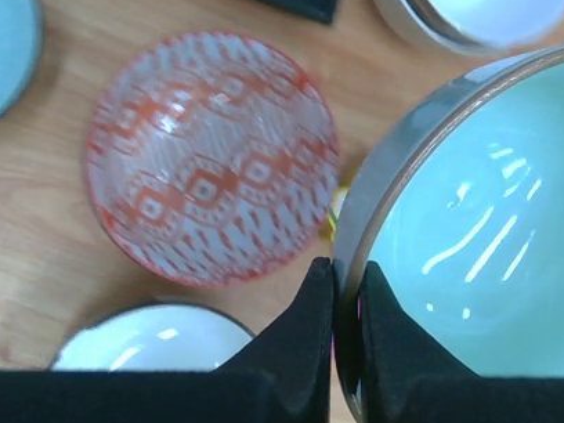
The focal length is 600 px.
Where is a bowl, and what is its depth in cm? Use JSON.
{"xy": [212, 155], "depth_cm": 31.8}
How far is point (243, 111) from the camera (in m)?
0.317
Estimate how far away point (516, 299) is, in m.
0.188
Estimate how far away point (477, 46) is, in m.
0.330
